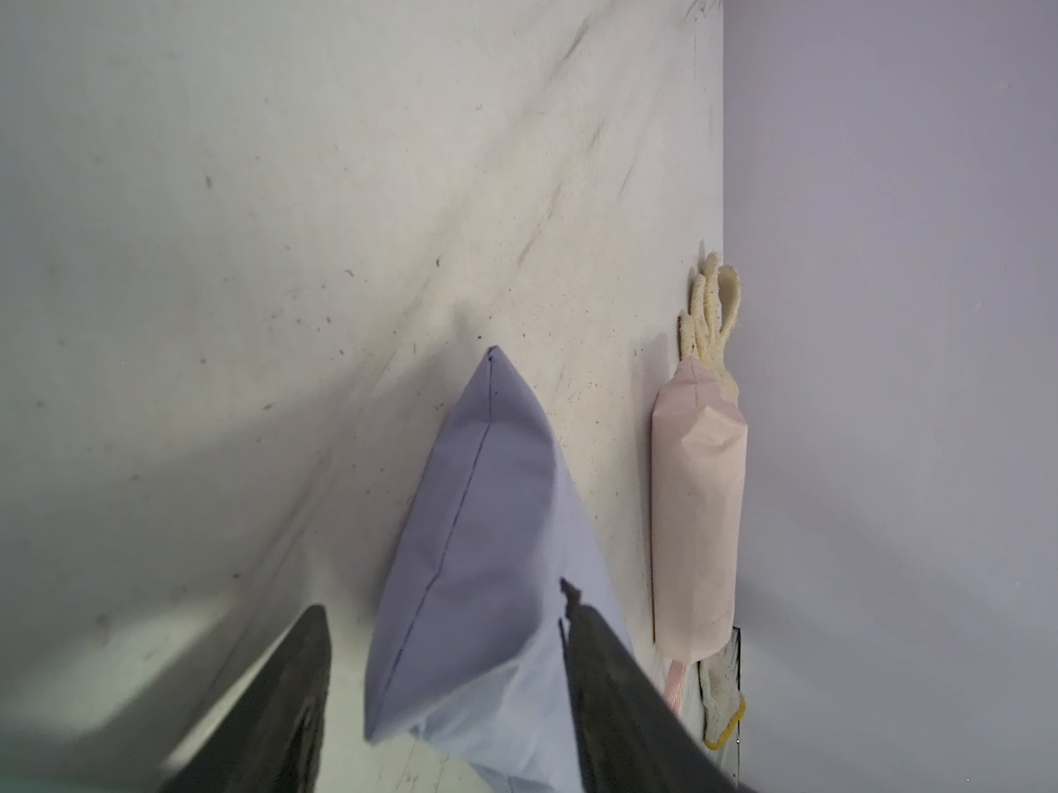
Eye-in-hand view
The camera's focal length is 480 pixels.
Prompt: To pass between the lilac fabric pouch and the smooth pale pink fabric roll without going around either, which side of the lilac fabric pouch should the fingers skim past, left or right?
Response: right

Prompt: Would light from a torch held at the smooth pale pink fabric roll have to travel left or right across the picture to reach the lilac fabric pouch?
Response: left

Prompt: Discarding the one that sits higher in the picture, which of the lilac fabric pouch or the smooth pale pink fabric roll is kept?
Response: the lilac fabric pouch

